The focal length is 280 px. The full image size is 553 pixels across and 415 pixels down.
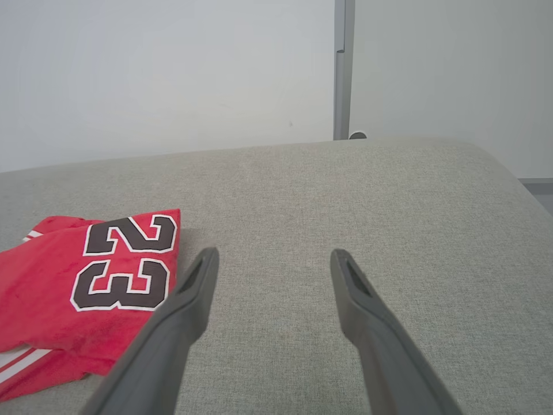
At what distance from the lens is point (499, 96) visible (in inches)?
27.20

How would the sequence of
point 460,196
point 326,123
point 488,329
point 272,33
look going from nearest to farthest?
1. point 488,329
2. point 460,196
3. point 272,33
4. point 326,123

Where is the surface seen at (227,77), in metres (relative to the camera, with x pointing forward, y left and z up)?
(0.615, 0.107, 0.284)

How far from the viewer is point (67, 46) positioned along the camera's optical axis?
1.916 ft

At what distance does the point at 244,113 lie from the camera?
0.666 meters

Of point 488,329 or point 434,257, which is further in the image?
point 434,257

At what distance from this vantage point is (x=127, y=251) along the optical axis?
0.247 meters

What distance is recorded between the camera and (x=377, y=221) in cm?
31.6

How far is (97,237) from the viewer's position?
256mm

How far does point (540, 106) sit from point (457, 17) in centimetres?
32.3

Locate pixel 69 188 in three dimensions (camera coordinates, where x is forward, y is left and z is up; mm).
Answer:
(449, 336, 30)

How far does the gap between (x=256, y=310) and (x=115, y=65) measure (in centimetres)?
63.4

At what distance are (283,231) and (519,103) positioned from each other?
762 mm

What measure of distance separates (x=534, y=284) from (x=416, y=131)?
600mm

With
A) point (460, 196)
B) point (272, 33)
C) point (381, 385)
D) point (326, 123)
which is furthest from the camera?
point (326, 123)

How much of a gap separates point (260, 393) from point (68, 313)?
16.4 centimetres

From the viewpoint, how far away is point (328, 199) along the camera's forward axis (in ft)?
1.153

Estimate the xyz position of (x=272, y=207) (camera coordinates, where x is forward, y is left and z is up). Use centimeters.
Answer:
(34.9, 0.5, 0.0)

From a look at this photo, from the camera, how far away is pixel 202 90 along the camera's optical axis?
0.635m

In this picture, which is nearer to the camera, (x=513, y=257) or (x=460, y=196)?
(x=513, y=257)

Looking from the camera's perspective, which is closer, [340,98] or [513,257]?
[513,257]

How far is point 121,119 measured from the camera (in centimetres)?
68.4

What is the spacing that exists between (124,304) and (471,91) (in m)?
0.839
